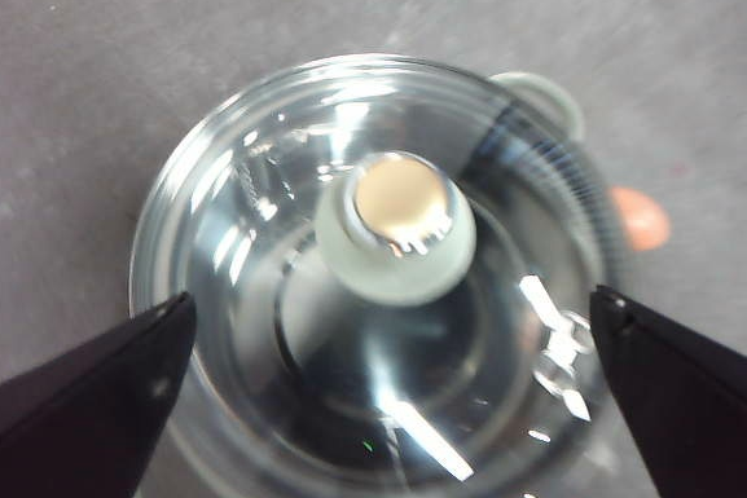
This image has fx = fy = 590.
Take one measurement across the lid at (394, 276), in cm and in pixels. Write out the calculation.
Real size ≈ 24.2 cm
Edge pixels: (131, 275), (622, 278)
Size in pixels = √((622 - 131)² + (278 - 275)²) = 491 px
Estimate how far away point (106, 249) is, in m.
0.42
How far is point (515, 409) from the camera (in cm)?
31.5
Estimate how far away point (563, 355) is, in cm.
30.4
